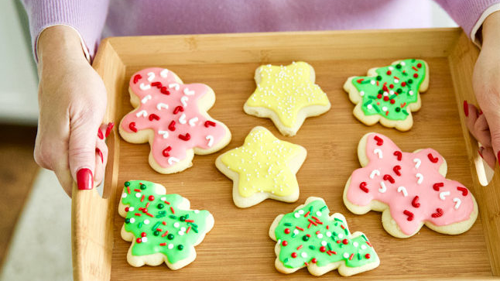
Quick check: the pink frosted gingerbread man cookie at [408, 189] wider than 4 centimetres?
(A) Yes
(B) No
(A)
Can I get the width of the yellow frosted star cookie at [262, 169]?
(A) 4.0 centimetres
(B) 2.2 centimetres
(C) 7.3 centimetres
(C)
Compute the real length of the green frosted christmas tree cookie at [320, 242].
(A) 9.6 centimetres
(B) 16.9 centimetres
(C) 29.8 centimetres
(A)
